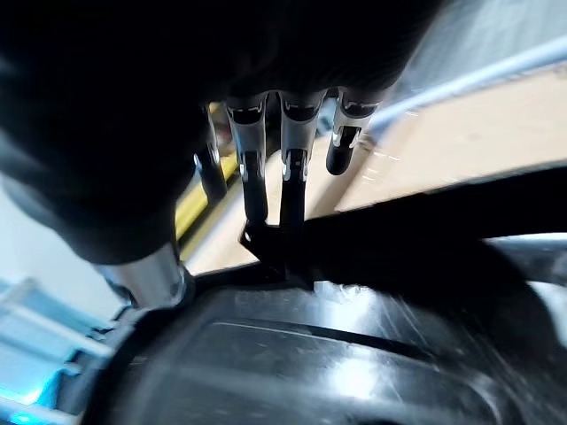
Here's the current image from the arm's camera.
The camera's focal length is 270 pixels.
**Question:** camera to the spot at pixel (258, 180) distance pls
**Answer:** 12.5 centimeters

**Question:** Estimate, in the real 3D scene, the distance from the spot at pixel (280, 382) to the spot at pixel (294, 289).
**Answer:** 4.3 centimeters

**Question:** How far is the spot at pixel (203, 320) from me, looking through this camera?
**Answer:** 14.9 centimeters

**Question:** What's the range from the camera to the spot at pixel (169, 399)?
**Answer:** 13.6 centimeters

